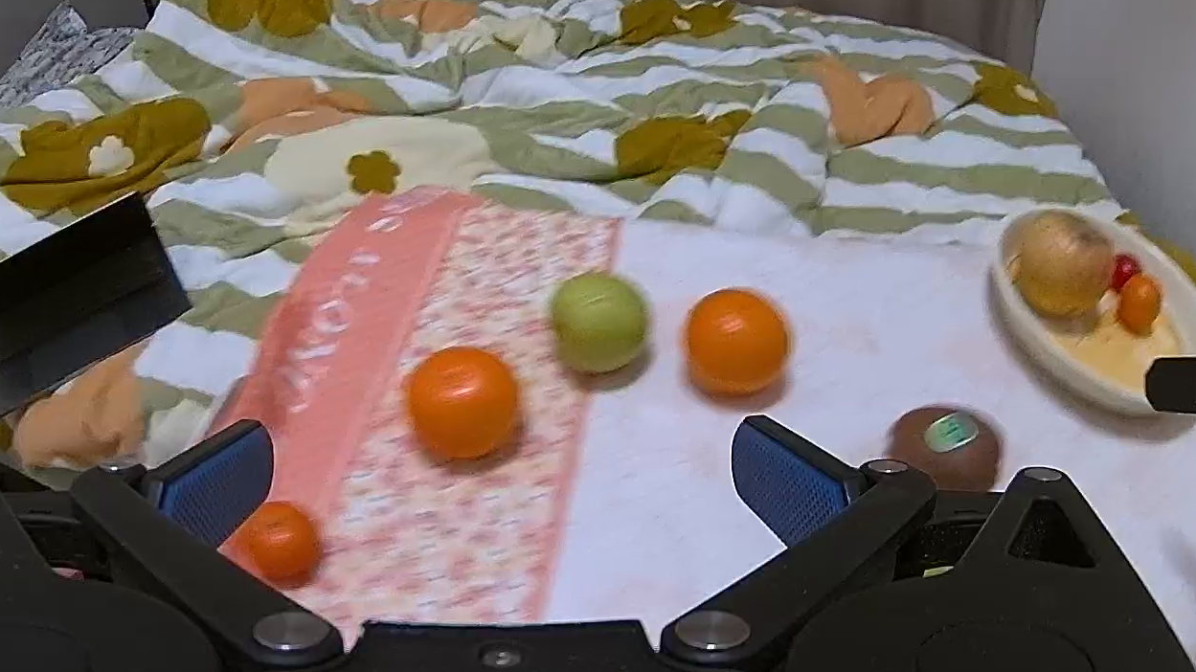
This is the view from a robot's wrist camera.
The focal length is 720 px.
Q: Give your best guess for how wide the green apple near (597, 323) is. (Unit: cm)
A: 5.2 cm
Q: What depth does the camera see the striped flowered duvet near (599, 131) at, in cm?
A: 92.2 cm
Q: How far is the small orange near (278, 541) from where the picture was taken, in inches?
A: 11.3 in
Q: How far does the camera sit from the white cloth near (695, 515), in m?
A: 0.312 m
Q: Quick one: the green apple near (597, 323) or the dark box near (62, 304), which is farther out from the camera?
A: The dark box
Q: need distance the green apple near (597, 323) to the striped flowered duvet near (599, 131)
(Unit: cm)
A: 60.1 cm
